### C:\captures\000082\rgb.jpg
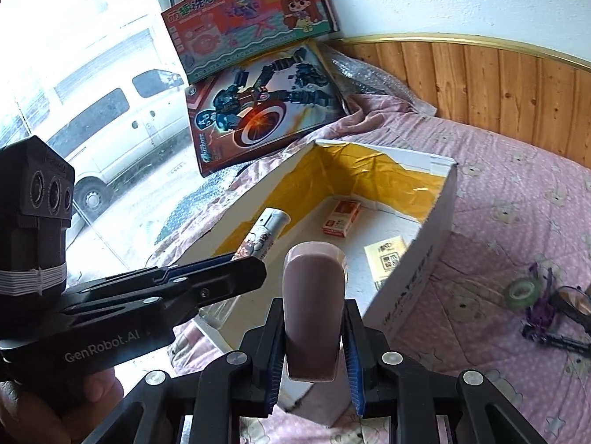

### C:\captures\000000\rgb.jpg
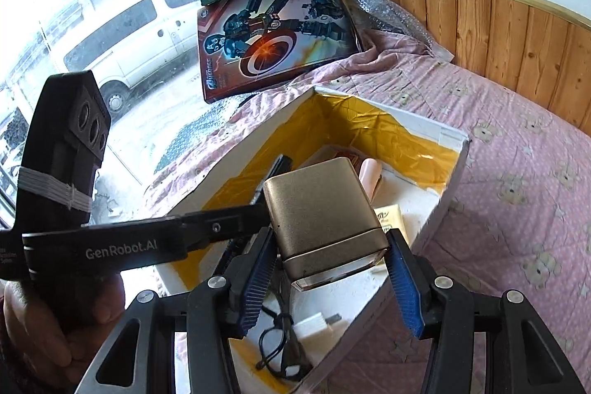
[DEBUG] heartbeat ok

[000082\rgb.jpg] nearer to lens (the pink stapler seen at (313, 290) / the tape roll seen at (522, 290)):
the pink stapler
